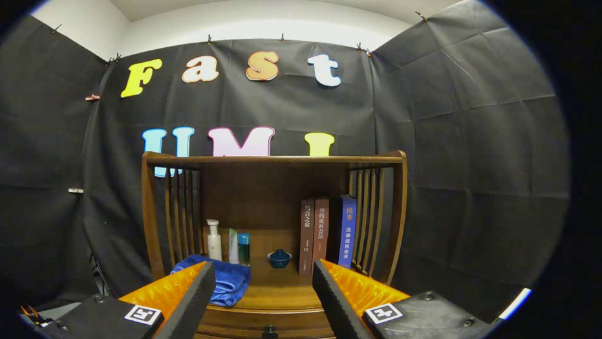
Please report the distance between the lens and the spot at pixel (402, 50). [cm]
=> About 95.6 centimeters.
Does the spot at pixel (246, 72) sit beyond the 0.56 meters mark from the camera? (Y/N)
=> Y.
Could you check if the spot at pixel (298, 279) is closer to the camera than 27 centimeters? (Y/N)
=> N.
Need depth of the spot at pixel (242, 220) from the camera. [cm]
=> About 68.4 centimeters.
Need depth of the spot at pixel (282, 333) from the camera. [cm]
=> About 36.1 centimeters.
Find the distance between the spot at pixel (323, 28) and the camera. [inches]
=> About 49.1 inches.
